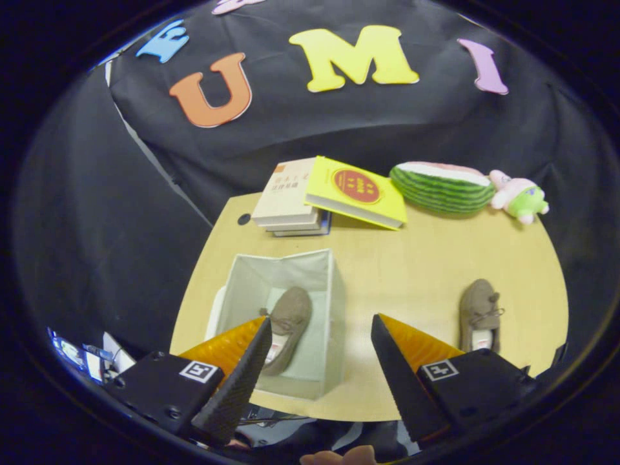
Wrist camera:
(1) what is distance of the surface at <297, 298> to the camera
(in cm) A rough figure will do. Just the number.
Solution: 43
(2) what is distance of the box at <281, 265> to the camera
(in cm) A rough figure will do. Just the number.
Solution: 38
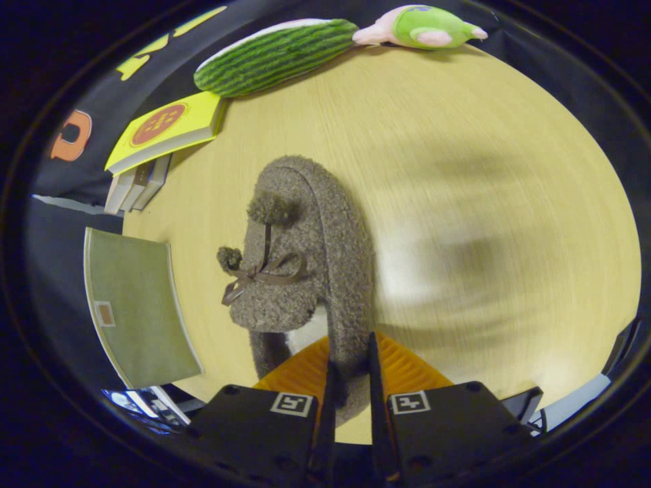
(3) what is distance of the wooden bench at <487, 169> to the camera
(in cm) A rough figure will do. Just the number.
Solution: 15
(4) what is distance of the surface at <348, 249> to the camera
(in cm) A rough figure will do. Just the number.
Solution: 14
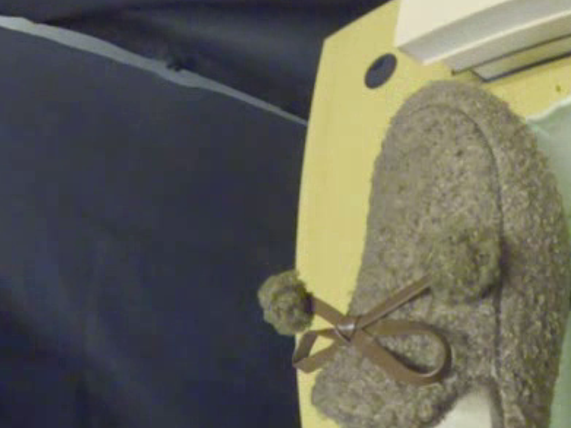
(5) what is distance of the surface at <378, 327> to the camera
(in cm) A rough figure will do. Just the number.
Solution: 13
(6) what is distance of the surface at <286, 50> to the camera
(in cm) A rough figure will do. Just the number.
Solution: 87
